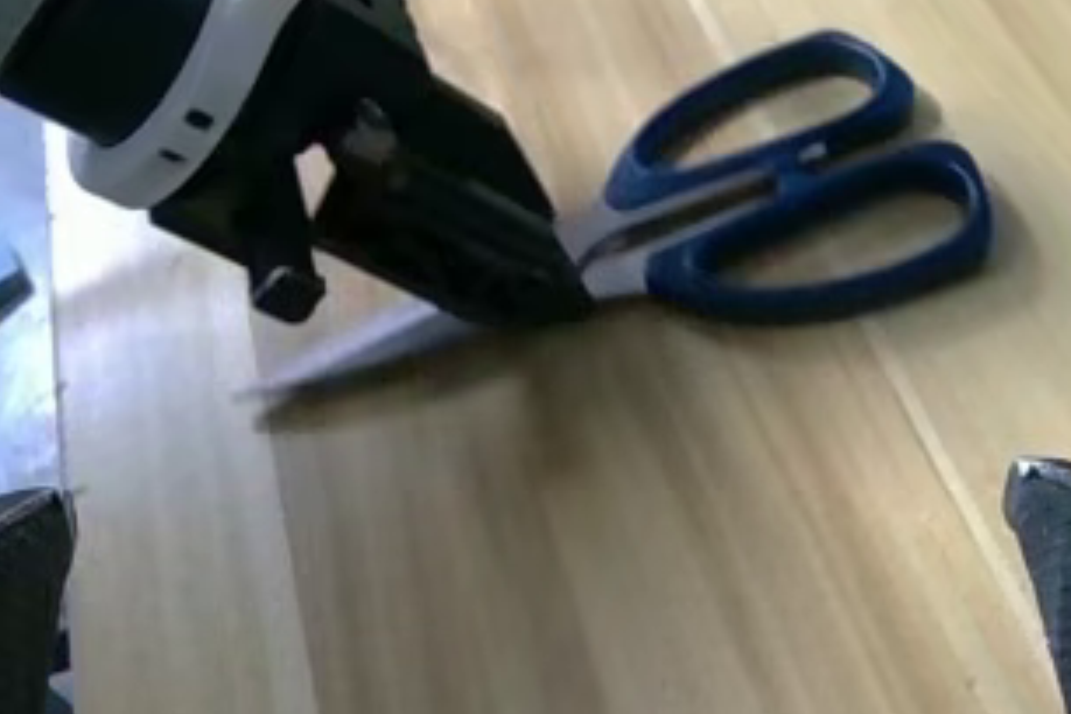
The real width of the blue-handled scissors is roughly 0.085 m.
